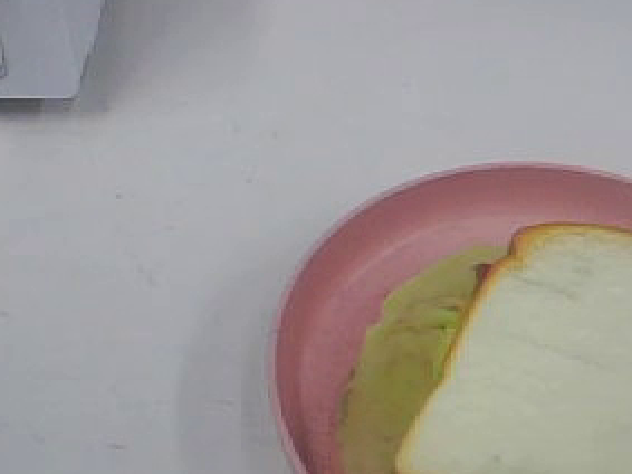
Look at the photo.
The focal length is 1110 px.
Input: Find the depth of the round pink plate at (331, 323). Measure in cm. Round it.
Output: The round pink plate at (331, 323) sits 44 centimeters from the camera.
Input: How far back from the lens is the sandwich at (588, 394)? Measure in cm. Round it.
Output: The sandwich at (588, 394) lies at roughly 37 centimeters from the camera.
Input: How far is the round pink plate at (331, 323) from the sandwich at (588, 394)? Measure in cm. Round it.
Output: The vector from the round pink plate at (331, 323) to the sandwich at (588, 394) has a length of 11 centimeters.
